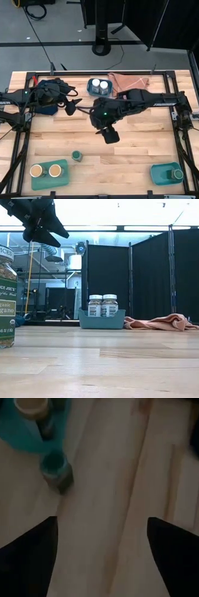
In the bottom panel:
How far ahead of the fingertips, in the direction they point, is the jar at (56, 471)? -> 20.3 centimeters or so.
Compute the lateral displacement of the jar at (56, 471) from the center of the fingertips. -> Something like 6.0 centimeters to the left.
